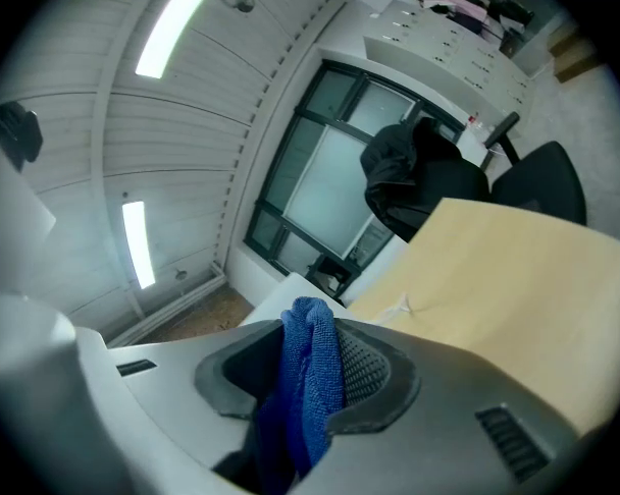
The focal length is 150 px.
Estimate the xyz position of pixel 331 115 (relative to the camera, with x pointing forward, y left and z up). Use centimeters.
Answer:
(204.9, -36.4, 213.8)

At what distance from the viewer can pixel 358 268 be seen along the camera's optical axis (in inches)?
104.57

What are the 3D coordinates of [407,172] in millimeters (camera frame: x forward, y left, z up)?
(590, -437, 335)

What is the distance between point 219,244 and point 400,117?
4084mm

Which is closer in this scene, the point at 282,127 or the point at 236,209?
the point at 282,127

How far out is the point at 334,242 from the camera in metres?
2.71

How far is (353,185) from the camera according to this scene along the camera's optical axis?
2.29 meters

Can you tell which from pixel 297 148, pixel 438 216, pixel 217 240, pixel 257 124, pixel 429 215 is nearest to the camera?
pixel 438 216

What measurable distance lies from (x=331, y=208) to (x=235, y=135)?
6.302 feet

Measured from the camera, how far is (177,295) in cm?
273.7

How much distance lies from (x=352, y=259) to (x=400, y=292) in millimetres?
2359

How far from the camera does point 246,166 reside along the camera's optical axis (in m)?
2.30

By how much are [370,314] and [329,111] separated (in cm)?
290.8

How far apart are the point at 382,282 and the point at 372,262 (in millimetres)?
1979

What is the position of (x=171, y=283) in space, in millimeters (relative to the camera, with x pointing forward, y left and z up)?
(2412, 2736, -722)

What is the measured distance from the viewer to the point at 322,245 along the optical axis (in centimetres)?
270.2

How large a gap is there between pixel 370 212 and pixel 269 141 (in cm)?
200.6

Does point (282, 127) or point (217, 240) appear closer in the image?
point (282, 127)

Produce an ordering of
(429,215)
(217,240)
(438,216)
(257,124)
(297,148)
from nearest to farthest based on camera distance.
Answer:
1. (438,216)
2. (429,215)
3. (257,124)
4. (297,148)
5. (217,240)

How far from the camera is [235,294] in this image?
3.54m

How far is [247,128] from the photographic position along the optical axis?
1.98 m

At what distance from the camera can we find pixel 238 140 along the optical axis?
1994 mm

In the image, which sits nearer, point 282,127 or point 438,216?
point 438,216
